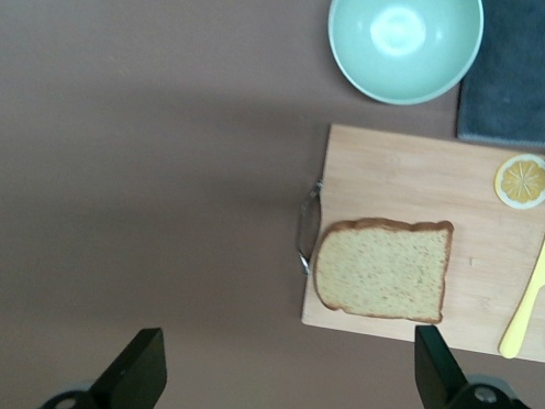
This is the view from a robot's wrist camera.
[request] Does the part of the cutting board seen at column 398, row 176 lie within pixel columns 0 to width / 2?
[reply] no
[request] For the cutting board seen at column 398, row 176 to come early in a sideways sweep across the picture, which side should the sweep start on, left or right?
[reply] right
